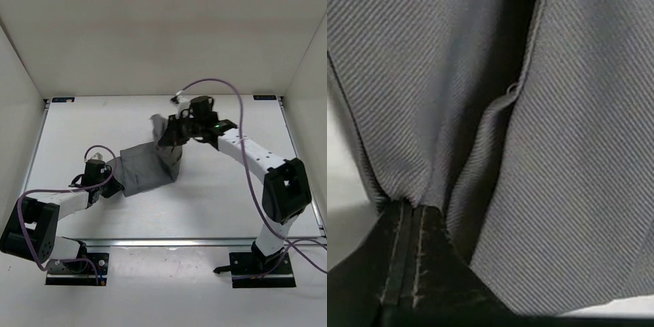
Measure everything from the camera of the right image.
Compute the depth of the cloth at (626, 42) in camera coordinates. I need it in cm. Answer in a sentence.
Relative to the camera, the cloth at (626, 42) sits at a depth of 15.8 centimeters.
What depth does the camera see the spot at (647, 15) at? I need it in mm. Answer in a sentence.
The estimated depth of the spot at (647, 15) from the camera is 158 millimeters.
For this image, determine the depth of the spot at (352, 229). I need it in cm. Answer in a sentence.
The range from the camera to the spot at (352, 229) is 14.0 centimeters.
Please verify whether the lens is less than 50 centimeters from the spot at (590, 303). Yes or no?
yes
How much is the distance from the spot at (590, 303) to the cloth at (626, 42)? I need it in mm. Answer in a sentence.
The real-world distance between the spot at (590, 303) and the cloth at (626, 42) is approximately 86 millimeters.
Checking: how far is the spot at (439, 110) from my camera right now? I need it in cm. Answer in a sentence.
The estimated depth of the spot at (439, 110) from the camera is 14.2 centimeters.
